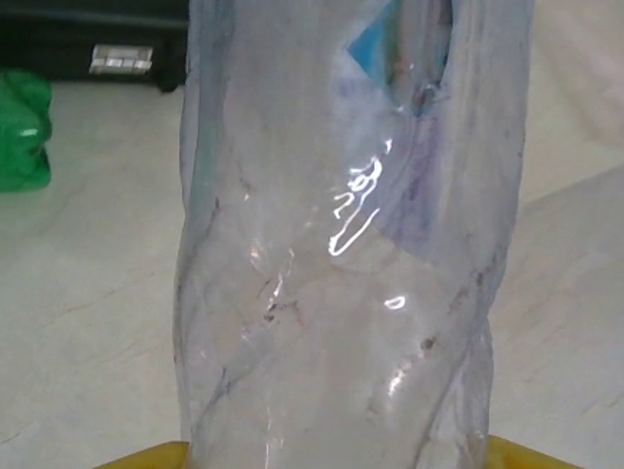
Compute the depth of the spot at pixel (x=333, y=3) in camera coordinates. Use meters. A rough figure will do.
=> approximately 0.07 meters
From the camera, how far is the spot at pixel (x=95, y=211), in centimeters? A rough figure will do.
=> approximately 32 centimeters
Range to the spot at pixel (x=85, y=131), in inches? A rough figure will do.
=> approximately 13 inches
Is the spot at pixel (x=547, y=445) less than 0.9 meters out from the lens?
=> yes
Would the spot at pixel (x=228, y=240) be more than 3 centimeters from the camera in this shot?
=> yes
